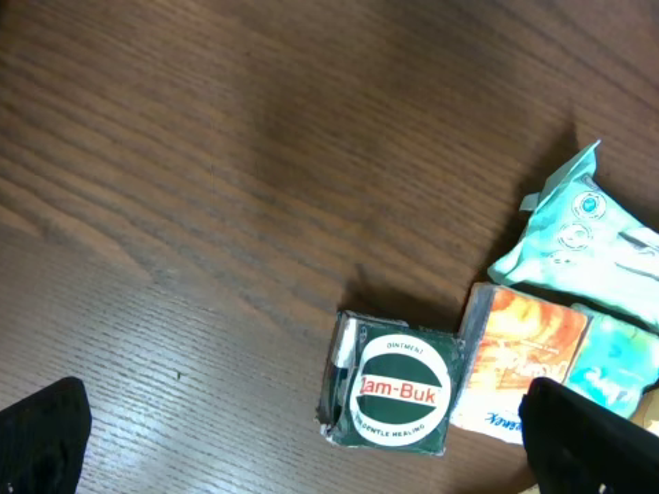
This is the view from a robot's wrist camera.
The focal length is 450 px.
If the image is read out row by row starting from the top, is the small teal packet seen at (x=622, y=361) reached before the pale green wipes packet seen at (x=586, y=253)? -> no
From the camera's own point of view, is the small teal packet seen at (x=622, y=361) toward its left or right? -> right
